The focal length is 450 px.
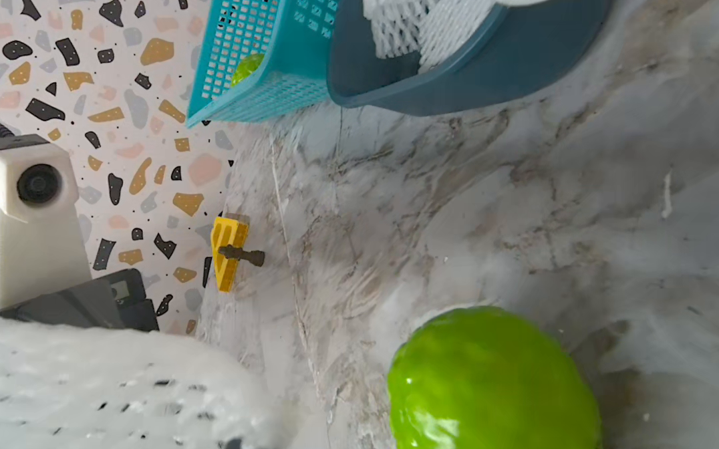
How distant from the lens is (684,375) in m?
0.187

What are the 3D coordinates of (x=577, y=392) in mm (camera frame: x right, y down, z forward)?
(73, 55, 184)

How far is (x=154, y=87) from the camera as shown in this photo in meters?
0.714

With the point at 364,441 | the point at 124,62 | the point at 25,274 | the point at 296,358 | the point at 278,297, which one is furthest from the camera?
the point at 124,62

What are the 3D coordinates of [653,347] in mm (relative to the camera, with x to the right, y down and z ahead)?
(102, 41, 196)

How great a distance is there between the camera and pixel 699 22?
204 millimetres

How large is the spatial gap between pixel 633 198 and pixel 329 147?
272 mm

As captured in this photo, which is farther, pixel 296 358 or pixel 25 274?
pixel 296 358

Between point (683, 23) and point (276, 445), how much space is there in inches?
8.50

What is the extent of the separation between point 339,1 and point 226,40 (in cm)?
34.6

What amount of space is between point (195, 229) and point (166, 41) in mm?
313

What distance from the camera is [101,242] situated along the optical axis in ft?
2.289

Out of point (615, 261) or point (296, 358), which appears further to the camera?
point (296, 358)

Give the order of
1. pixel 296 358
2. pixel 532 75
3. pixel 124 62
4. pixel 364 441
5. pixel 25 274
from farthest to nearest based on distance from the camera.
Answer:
pixel 124 62 > pixel 296 358 > pixel 364 441 > pixel 532 75 > pixel 25 274

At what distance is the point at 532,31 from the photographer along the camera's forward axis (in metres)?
0.211

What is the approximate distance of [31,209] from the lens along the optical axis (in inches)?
7.04

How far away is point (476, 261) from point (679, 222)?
91 mm

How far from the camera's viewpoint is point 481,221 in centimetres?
27.1

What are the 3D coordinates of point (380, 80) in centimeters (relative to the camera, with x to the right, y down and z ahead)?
(1.2, -9.5, 32.5)

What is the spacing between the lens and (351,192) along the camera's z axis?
390 mm

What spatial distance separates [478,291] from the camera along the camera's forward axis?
0.263 m

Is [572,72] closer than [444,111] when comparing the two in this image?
Yes

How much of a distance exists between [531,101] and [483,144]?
33mm
